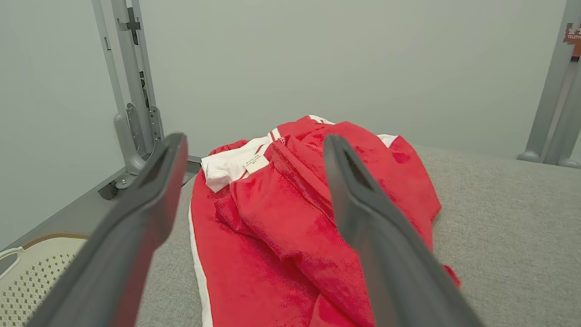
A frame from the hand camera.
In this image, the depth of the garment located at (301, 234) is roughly 27.8 centimeters.
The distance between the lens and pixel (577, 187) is 41.9 centimeters.
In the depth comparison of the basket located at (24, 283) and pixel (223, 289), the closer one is pixel (223, 289).
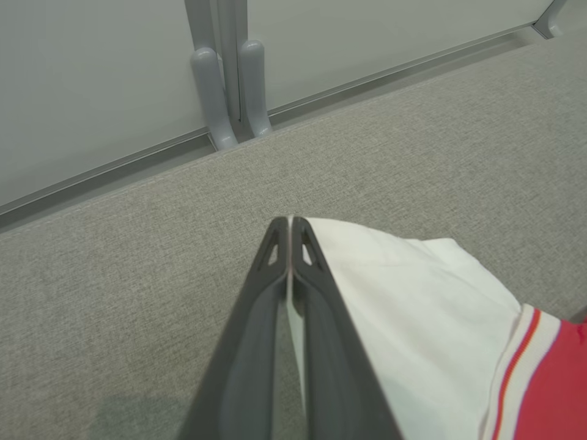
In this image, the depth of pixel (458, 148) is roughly 22.4 centimeters.
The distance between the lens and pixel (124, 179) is 49.3 centimeters.
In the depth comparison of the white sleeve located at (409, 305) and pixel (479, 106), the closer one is the white sleeve located at (409, 305).
